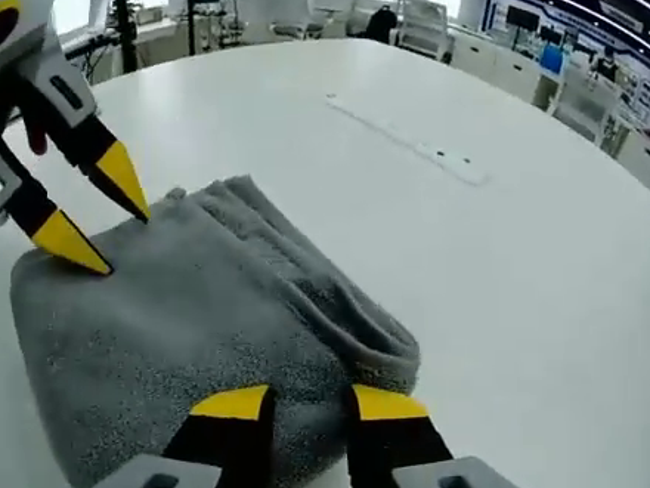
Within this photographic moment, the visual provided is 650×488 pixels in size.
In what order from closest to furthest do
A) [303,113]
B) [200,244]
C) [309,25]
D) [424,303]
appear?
1. [200,244]
2. [424,303]
3. [303,113]
4. [309,25]

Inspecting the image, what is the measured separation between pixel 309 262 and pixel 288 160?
0.526ft

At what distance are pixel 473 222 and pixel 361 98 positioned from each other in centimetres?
29.0

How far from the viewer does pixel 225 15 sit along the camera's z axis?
5.758ft

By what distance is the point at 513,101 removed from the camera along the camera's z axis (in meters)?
0.62

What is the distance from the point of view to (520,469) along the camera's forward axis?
0.12 meters

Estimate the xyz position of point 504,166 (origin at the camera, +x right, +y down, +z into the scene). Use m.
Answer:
(0.232, -0.099, 0.346)

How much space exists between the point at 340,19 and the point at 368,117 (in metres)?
3.19

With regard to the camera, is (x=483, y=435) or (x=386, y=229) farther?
(x=386, y=229)

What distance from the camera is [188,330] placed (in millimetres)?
137

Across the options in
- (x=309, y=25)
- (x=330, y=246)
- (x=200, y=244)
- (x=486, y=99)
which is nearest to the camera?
(x=200, y=244)

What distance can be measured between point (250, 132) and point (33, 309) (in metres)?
0.29

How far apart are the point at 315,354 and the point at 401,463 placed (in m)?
0.07

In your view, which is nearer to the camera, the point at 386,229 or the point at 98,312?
the point at 98,312

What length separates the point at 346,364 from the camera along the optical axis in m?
0.13

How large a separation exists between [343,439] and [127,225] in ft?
0.60

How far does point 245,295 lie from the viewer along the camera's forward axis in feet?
0.50

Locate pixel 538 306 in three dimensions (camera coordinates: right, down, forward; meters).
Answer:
(0.165, 0.047, 0.196)

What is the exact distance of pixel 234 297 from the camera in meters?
0.15

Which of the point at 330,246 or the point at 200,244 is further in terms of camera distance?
the point at 330,246

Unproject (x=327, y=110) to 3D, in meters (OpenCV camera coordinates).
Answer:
(0.005, -0.182, 0.398)

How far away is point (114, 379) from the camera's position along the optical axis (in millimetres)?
113

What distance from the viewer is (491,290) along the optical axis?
0.20 meters
